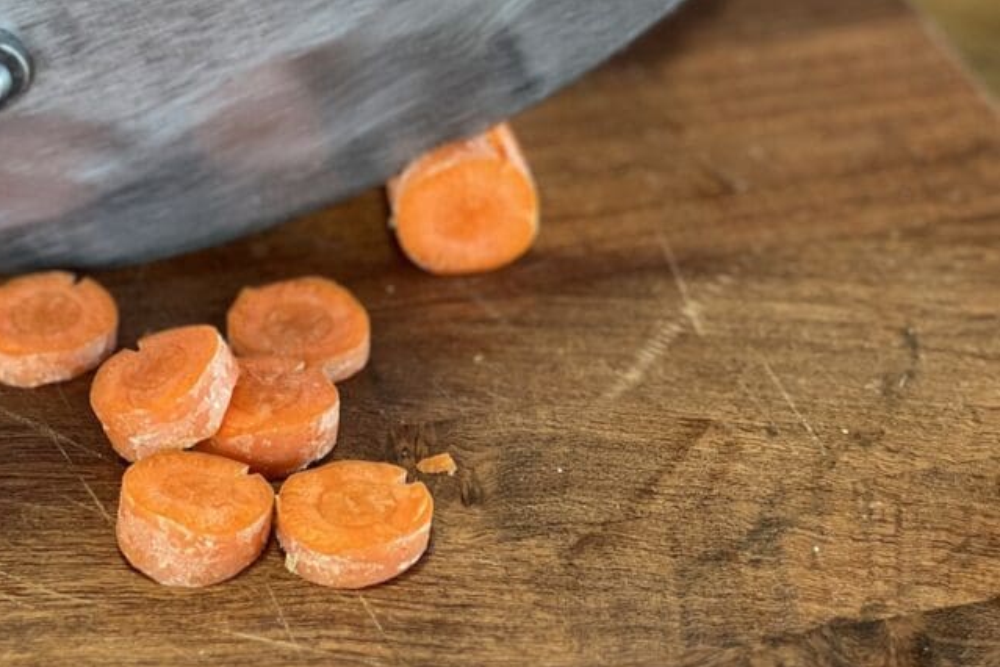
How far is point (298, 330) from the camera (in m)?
0.626
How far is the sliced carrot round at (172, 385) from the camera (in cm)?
60.2
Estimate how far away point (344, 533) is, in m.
0.581
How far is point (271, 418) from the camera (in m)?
0.602
